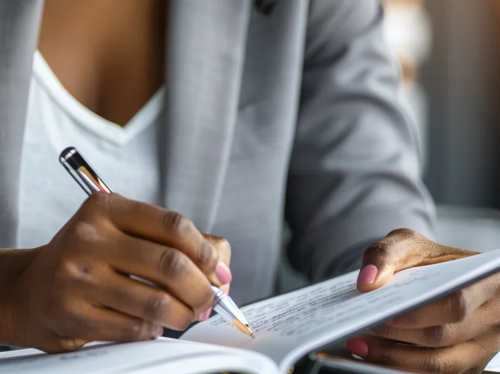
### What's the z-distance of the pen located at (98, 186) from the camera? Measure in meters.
That's 0.577 meters.

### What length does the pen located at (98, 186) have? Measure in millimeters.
My estimate is 121 millimeters.

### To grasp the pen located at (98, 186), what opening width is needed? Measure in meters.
Close to 0.009 meters.

